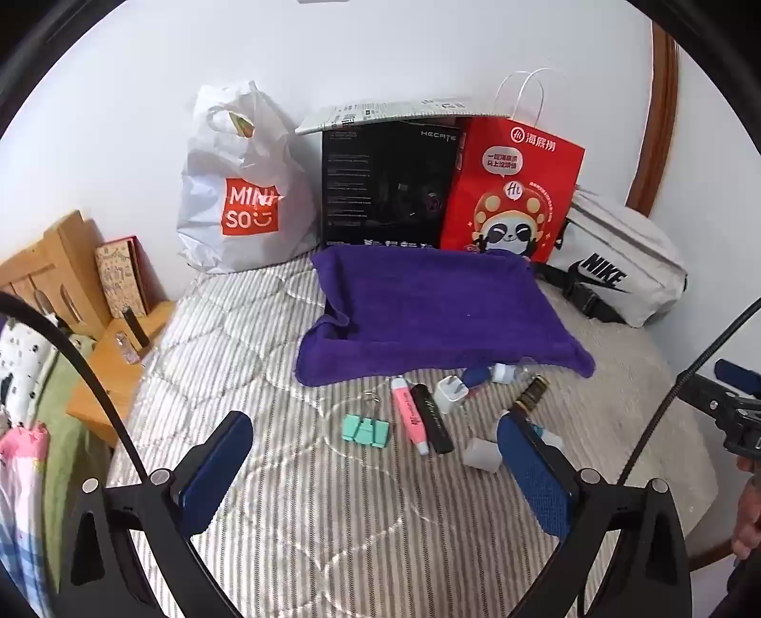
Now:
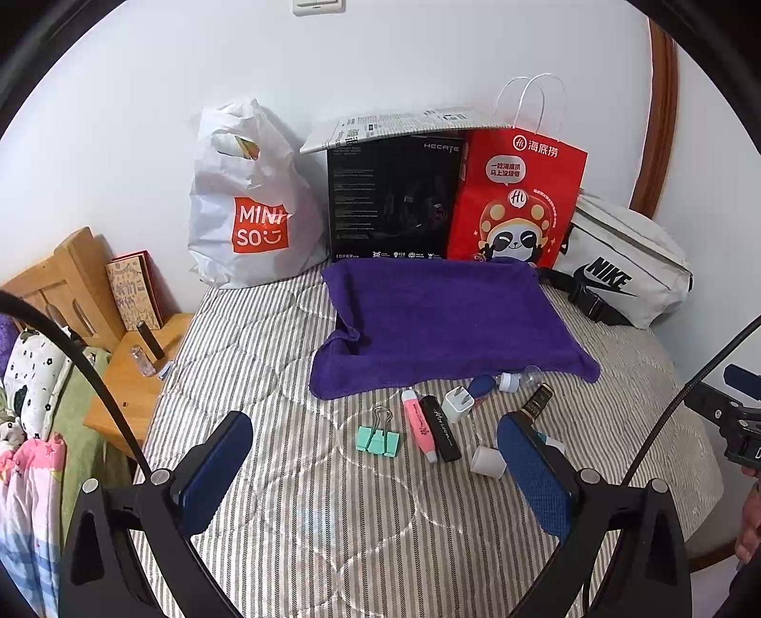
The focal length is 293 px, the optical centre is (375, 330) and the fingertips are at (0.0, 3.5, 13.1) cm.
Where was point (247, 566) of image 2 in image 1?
[224, 563]
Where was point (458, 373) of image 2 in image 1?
[451, 363]
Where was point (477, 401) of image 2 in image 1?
[470, 391]
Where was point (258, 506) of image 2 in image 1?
[237, 498]
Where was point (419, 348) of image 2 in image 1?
[409, 337]
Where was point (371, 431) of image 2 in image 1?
[358, 420]
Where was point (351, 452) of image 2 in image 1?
[337, 442]
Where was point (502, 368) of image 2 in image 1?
[496, 359]
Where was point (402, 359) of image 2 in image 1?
[392, 347]
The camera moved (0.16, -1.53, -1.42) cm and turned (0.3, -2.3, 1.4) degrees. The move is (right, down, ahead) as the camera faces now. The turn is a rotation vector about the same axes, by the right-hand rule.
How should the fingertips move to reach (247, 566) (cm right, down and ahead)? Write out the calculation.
In image 1: (224, 563)
Lens distortion: too large to triangulate
Depth ≈ 18.4 cm
Right of the camera ≈ -11.9 cm
Down from the camera ≈ 21.9 cm
From the fingertips = (right, down, depth) - fingertips = (-11.9, 21.9, 18.4) - (0.0, 3.5, 13.1) = (-11.9, 18.4, 5.3) cm
Between the fingers? no
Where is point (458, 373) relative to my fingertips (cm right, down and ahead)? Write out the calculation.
In image 1: (451, 363)
Lens distortion: too large to triangulate
Depth ≈ 33.9 cm
Right of the camera ≈ 10.0 cm
Down from the camera ≈ 5.2 cm
From the fingertips = (right, down, depth) - fingertips = (10.0, 5.2, 33.9) - (0.0, 3.5, 13.1) = (10.0, 1.7, 20.8) cm
Between the fingers? no
